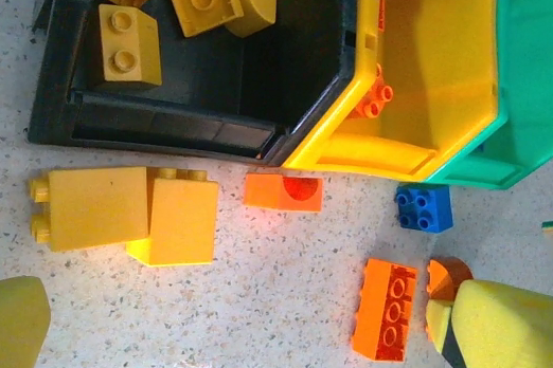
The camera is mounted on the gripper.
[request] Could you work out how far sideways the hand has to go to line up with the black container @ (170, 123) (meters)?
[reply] Left by 0.034 m
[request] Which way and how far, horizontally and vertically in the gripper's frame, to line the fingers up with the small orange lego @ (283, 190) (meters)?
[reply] Right by 0.017 m; down by 0.045 m
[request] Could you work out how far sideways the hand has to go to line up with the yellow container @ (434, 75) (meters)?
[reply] Right by 0.120 m
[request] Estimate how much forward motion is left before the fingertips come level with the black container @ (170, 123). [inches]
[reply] 3.6 in
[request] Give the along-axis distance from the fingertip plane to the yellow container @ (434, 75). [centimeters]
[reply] 19.6 cm
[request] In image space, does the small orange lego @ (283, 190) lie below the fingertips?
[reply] No
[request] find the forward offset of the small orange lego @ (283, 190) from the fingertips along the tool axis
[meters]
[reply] 0.115 m
